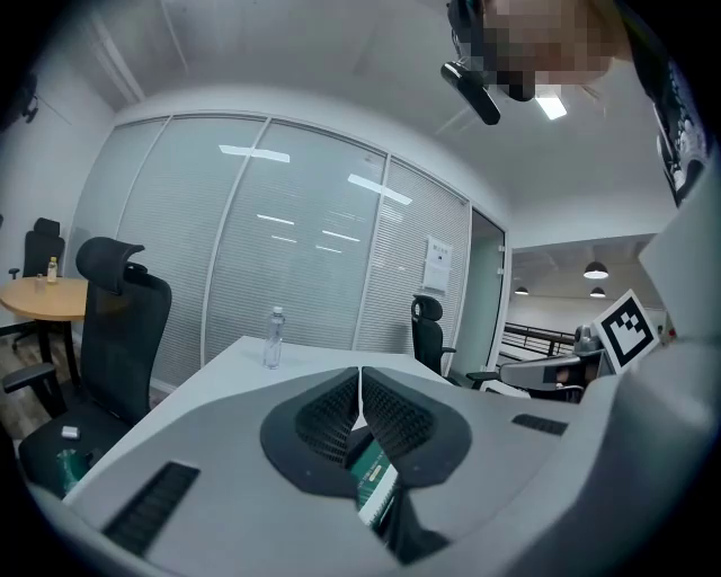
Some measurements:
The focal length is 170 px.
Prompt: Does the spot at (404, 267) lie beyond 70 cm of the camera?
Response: Yes

